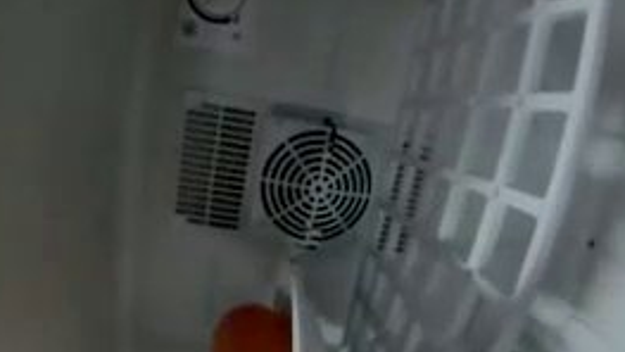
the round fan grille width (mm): 77
